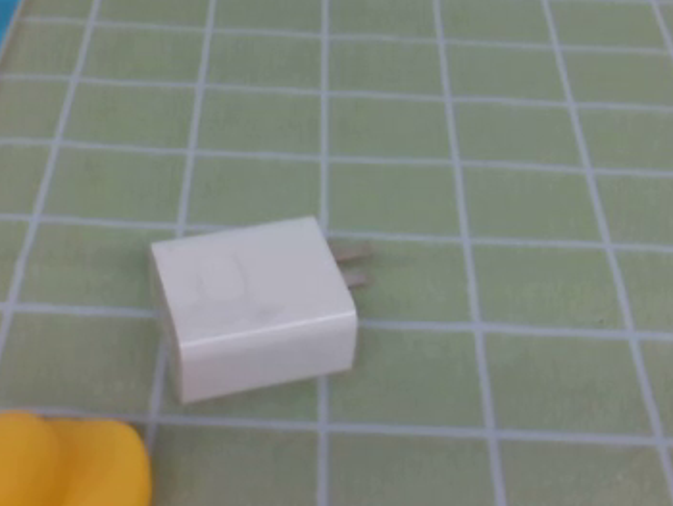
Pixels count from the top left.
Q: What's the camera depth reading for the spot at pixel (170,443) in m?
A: 0.344 m
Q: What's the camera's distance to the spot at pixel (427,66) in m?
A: 0.487 m
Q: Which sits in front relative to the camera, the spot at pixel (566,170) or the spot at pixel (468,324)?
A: the spot at pixel (468,324)
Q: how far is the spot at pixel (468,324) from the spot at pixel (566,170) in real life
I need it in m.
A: 0.093 m
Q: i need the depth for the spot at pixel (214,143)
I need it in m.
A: 0.439 m
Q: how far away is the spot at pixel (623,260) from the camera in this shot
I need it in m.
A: 0.416 m
